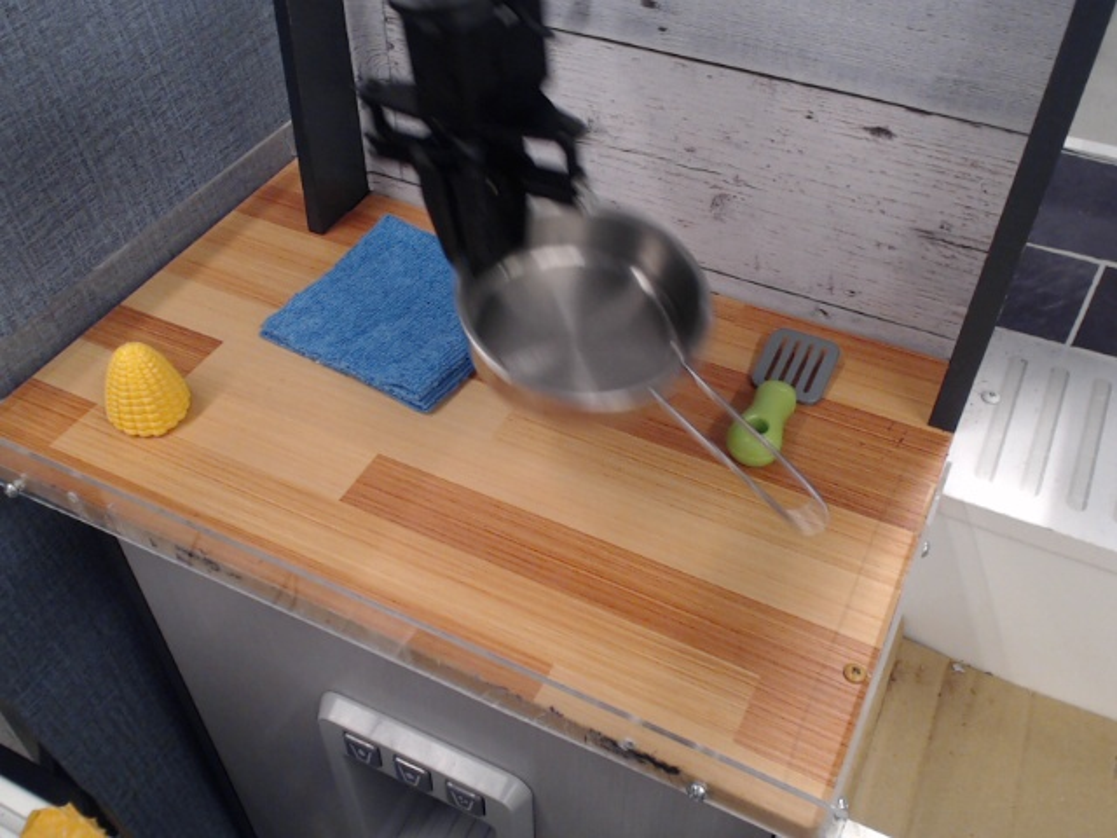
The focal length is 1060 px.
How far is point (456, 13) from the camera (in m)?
0.348
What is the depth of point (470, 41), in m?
0.357
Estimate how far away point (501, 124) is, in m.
0.369
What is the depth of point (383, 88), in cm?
40.4
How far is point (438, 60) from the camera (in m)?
0.363
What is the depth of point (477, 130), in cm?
37.2
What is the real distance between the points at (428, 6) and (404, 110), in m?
0.053
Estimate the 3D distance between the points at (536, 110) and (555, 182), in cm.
2.7
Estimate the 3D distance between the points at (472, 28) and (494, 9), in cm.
1.3
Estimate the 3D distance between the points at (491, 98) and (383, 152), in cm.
6.3
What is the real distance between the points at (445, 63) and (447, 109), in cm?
1.7
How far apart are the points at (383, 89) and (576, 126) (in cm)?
8.7
